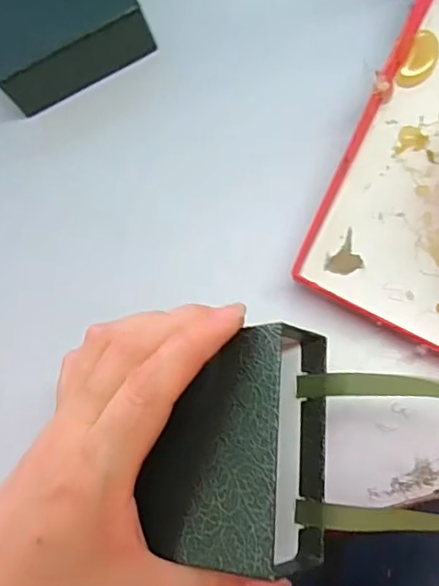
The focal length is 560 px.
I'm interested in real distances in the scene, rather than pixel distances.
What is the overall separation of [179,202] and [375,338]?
0.234 meters

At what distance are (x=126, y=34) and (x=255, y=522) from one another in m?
0.288

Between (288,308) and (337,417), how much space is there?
66 millimetres

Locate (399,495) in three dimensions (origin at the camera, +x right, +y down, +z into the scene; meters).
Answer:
(0.095, 0.108, 0.278)

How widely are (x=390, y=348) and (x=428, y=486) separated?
76mm

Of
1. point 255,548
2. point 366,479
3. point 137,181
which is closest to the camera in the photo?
point 255,548

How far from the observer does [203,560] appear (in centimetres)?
20.2

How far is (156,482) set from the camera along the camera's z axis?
0.219 metres

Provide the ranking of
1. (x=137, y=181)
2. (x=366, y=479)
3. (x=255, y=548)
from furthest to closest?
(x=137, y=181) → (x=366, y=479) → (x=255, y=548)

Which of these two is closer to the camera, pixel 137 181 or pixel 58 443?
pixel 58 443

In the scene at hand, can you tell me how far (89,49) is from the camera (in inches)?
13.69

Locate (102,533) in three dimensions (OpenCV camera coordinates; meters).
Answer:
(-0.042, 0.088, 0.201)

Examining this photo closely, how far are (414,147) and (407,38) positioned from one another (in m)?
0.055

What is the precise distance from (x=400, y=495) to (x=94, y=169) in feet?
1.104

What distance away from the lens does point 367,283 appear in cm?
30.2

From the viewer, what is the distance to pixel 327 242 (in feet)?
1.010

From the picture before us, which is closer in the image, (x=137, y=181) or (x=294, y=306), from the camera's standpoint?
(x=294, y=306)

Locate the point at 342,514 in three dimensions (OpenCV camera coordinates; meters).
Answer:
(0.051, 0.091, 0.217)

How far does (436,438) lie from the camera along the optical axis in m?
0.281

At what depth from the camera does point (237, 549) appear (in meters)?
0.193

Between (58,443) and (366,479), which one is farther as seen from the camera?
(366,479)

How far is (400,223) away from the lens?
0.304 m

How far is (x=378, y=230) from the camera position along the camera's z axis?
306 millimetres
